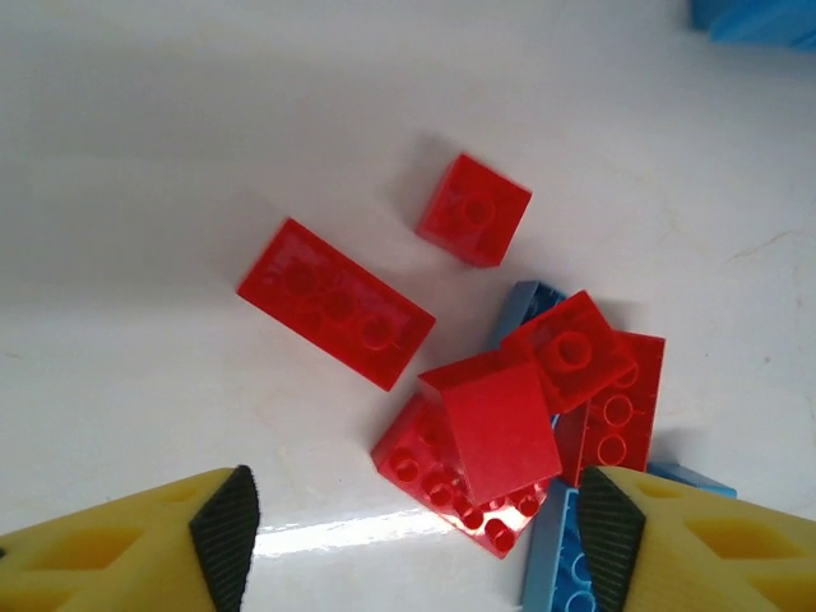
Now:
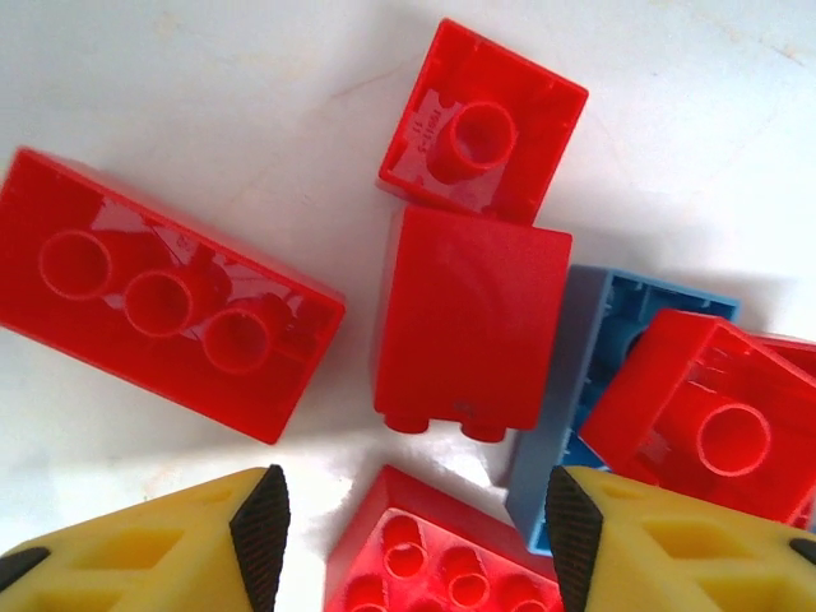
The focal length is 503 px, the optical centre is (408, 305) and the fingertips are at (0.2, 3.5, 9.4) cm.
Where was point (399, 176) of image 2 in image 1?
[431, 227]
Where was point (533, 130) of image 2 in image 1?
[504, 209]
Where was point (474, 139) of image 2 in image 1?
[472, 212]
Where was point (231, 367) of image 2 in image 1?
[371, 346]
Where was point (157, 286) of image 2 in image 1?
[338, 297]
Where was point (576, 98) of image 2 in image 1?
[526, 195]
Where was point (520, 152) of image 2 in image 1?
[497, 220]
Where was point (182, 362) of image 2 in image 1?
[344, 339]
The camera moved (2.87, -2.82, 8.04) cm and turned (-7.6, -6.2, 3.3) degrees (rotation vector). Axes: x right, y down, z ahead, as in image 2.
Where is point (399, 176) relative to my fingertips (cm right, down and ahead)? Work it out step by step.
Match in image 1: (431, 227)
Lens distortion: small
Without the rotation = (431, 227) rotated by (7.6, 6.2, -3.3) degrees = (481, 153)
Disparity in x = 481 - 399 = 82 px
Pixels from centre = 481 - 408 = 73 px
Depth = (focal length * move right - pixels from centre * move ahead) / disparity = (503 * 2.87 - 73 * 8.04) / 82 = (1443.61 - 586.92) / 82 = 856.69 / 82 = 10.4 cm
Right of the camera = (x - centre x) * depth / focal length = (399 - 408) * 10.4 / 503 = -0.2 cm
Down from the camera = (y - centre y) * depth / focal length = (176 - 305) * 10.4 / 503 = -2.7 cm
From the fingertips = (right, down, depth) - fingertips = (-0.2, -2.7, 10.4) - (0.2, 3.5, 9.4) = (-0.4, -6.2, 1.0) cm
Would the fingertips close on that exact spot? no
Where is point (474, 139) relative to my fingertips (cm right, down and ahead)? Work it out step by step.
Match in image 1: (472, 212)
Lens distortion: small
Without the rotation = (472, 212) rotated by (7.6, 6.2, -3.3) degrees = (524, 133)
Disparity in x = 524 - 474 = 50 px
Pixels from centre = 524 - 408 = 116 px
Depth = (focal length * move right - pixels from centre * move ahead) / disparity = (503 * 2.87 - 116 * 8.04) / 50 = (1443.61 - 932.64) / 50 = 510.97 / 50 = 10.2 cm
Right of the camera = (x - centre x) * depth / focal length = (474 - 408) * 10.2 / 503 = 1.3 cm
Down from the camera = (y - centre y) * depth / focal length = (139 - 305) * 10.2 / 503 = -3.4 cm
From the fingertips = (right, down, depth) - fingertips = (1.3, -3.4, 10.2) - (0.2, 3.5, 9.4) = (1.1, -6.9, 0.8) cm
Would the fingertips close on that exact spot? no
